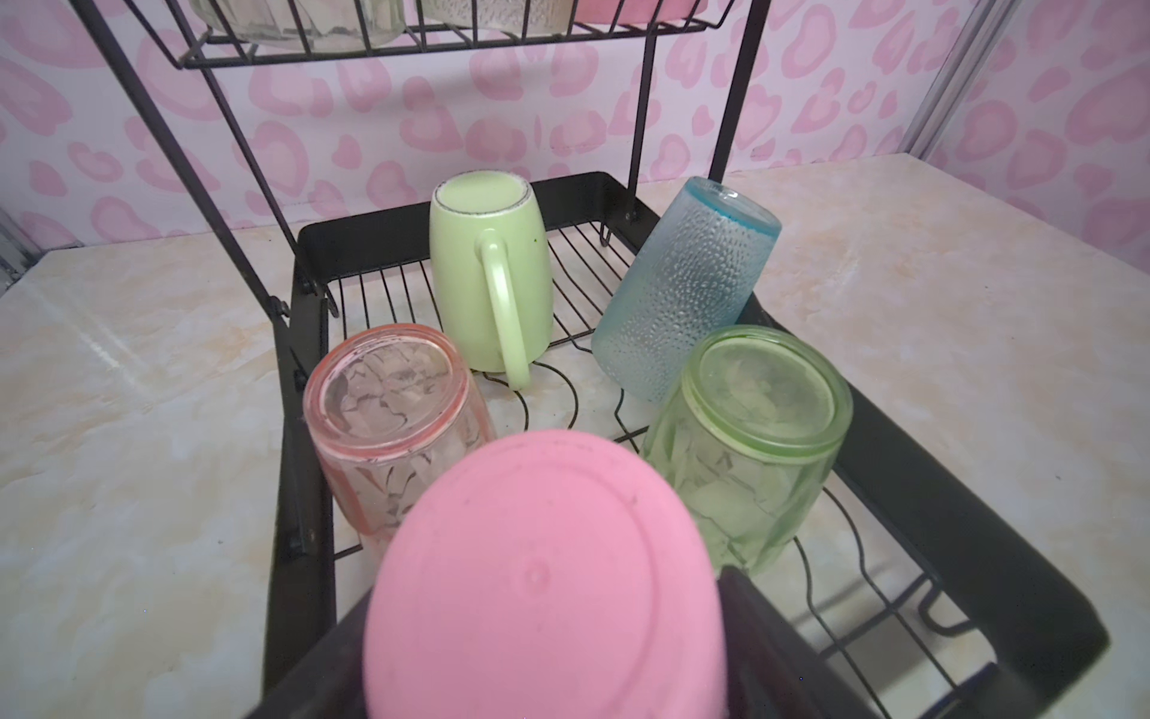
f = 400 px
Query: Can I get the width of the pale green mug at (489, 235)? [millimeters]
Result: 72 millimeters
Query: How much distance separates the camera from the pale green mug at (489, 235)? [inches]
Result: 9 inches
